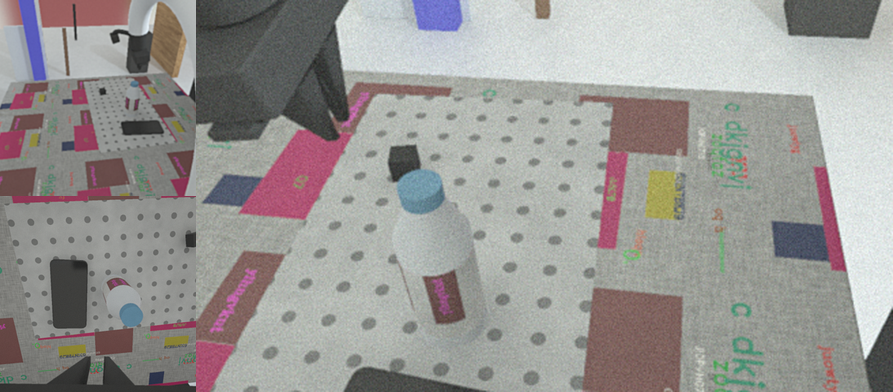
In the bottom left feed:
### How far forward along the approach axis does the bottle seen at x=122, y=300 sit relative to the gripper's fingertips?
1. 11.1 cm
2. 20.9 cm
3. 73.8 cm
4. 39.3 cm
1

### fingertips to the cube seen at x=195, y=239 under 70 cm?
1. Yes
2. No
1

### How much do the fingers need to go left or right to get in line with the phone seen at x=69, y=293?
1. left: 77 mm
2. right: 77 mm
1

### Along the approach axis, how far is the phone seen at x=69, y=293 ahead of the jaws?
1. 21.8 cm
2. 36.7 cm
1

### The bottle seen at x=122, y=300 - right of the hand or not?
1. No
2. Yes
2

